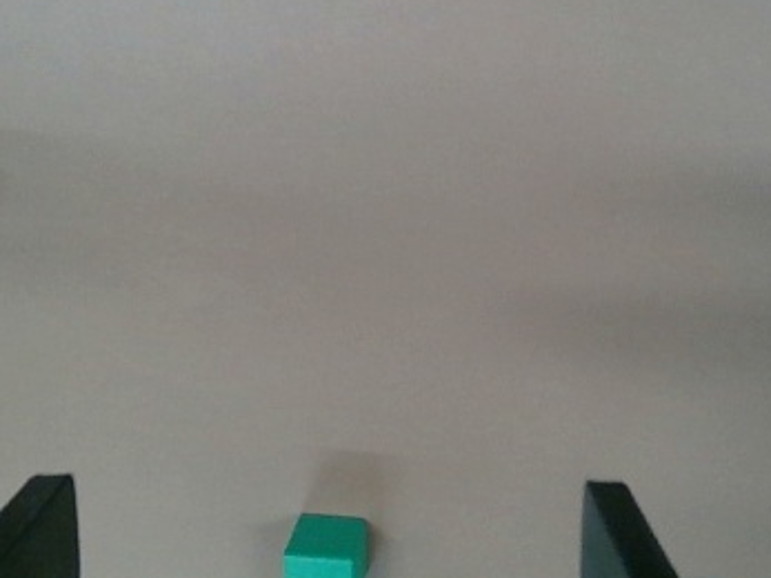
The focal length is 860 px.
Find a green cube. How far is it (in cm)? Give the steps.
Position in the image: (325, 561)
Edge pixels: (285, 566), (365, 566)
Span in the image = 365 − 285 = 80 px
Real span ≈ 5.4 cm
Distance from the camera = focal length × real span ÷ span in the image = 860 × 5.4 ÷ 80 = 58.0 cm
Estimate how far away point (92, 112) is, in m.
0.58
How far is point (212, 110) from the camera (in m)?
0.57
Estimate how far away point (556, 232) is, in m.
0.56
